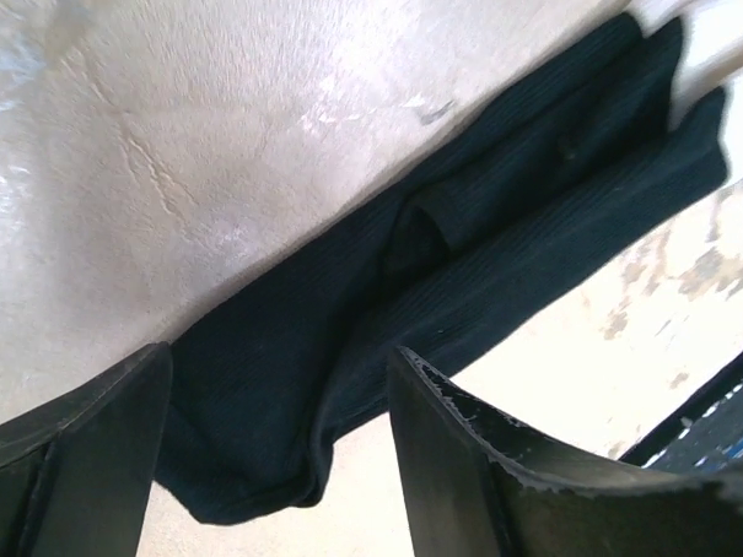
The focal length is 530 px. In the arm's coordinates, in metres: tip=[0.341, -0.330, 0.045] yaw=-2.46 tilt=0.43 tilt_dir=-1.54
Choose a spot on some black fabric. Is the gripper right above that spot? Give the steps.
Black fabric: pixel (566, 173)
Spot straight below the gripper: (258, 299)
Gap right in the image ≈ 0.095 m
Gap up in the image ≈ 0.040 m
Image right, in the arm's axes = (cos(yaw), sin(yaw)) = (cos(-2.46), sin(-2.46)) = (-0.777, -0.630)
Image up, in the arm's axes = (-sin(yaw), cos(yaw)) = (0.630, -0.777)
Move = gap right × image right + gap up × image up = 0.095 × (-0.777, -0.630) + 0.040 × (0.630, -0.777) = (-0.049, -0.091) m
Goal = tip + move = (0.341, -0.330) + (-0.049, -0.091) = (0.292, -0.421) m
Distance to move = √((-0.049)² + (-0.091)²) = 0.103 m
Lined up (within 0.02 m)? 0.103 ≥ 0.02, so no
